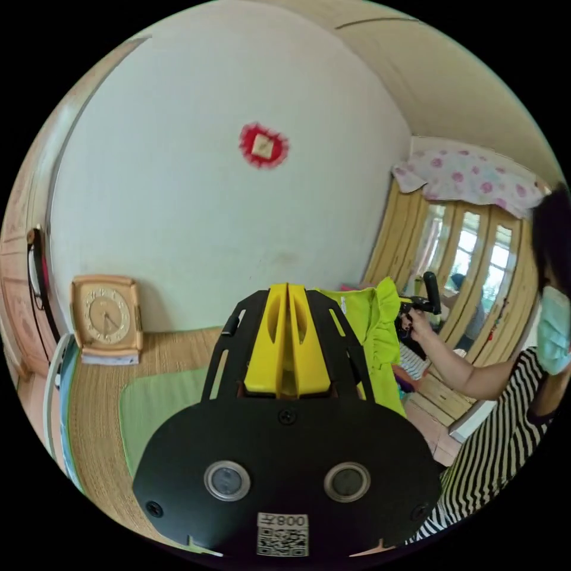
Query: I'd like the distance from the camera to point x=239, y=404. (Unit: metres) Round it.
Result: The depth is 0.05 m.
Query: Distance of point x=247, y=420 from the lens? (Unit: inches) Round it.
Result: About 2 in.
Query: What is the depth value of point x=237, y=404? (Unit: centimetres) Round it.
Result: Point x=237, y=404 sits about 5 cm away.
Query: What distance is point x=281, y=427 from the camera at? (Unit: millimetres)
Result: I'd say 44 mm.
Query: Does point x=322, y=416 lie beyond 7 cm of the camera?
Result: no
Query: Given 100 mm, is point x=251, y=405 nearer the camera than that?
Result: yes
